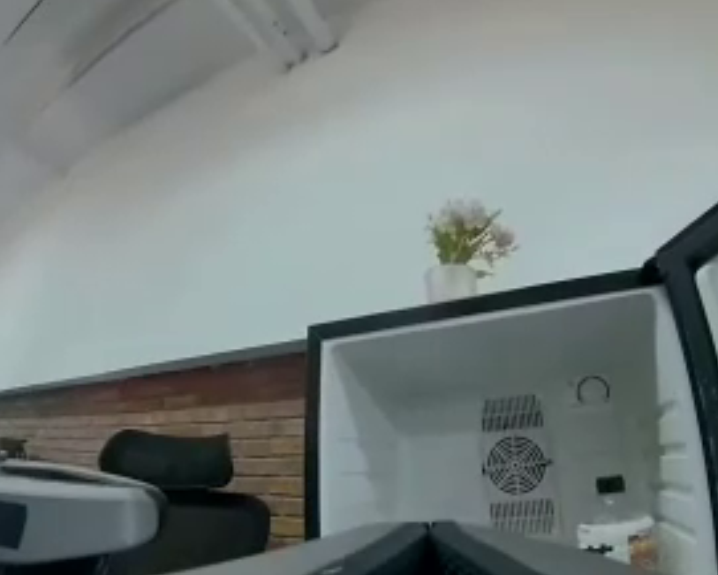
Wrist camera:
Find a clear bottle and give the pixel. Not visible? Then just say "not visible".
not visible
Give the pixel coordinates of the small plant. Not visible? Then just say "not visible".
column 467, row 245
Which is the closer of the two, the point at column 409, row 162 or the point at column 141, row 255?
the point at column 409, row 162
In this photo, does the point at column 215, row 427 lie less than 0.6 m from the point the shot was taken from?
no
